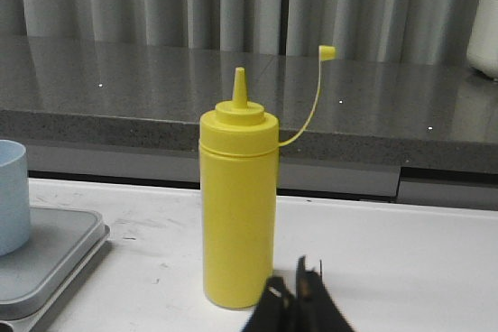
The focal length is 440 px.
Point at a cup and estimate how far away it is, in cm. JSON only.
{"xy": [14, 204], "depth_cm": 36.7}
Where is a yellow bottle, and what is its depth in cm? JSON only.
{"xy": [239, 143], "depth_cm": 32.4}
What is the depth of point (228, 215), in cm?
34.9
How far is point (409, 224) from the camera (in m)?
0.55
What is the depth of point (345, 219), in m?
0.55
